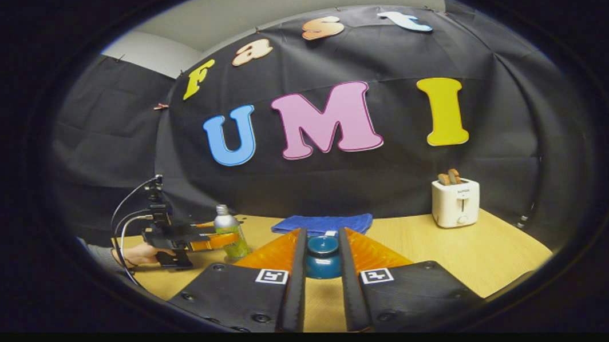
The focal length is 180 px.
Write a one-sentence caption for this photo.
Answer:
A gripper reaches over a tabletop in front of a black backdrop decorated with colourful letters.
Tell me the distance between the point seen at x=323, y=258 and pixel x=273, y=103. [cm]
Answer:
The distance is about 64.6 centimeters.
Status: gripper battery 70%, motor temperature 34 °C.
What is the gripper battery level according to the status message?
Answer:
70%
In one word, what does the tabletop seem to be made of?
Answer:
Wood
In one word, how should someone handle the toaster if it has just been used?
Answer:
Carefully
